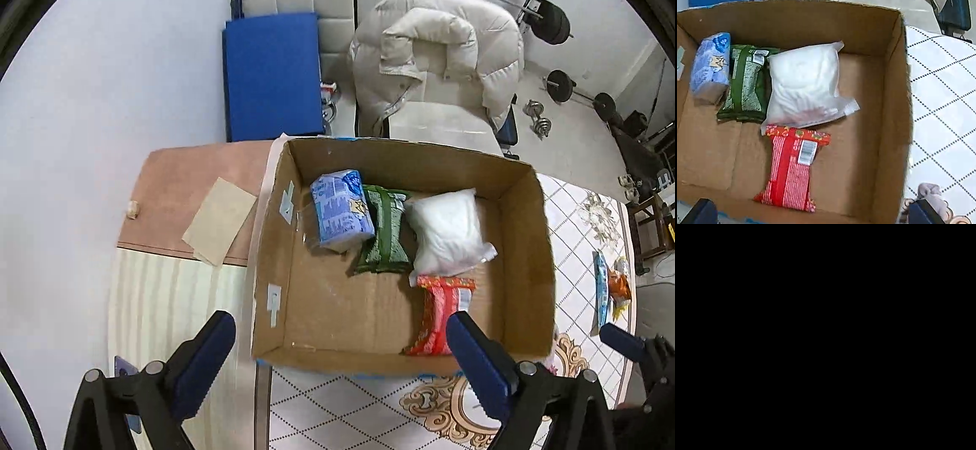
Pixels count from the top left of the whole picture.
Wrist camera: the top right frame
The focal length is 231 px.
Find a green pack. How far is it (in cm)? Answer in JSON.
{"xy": [746, 85], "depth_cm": 29.5}
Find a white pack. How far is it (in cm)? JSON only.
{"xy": [804, 81], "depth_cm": 27.2}
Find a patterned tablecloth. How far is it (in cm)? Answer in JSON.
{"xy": [963, 121], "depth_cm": 30.7}
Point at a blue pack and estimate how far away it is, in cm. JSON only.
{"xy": [711, 66], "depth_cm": 28.8}
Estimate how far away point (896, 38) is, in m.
0.252
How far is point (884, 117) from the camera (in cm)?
29.9
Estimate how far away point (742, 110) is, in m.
0.306
